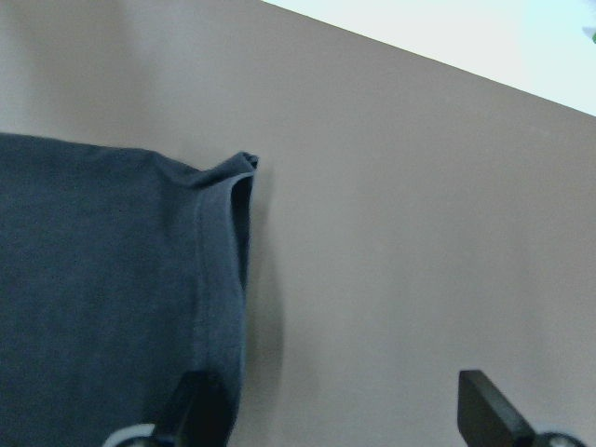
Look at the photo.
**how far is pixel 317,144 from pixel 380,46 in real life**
11.3 cm

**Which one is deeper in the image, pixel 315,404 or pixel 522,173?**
pixel 522,173

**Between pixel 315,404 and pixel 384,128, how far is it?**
17.6 cm

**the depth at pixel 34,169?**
19.6 cm

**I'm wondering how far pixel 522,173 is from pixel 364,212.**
12.5 cm

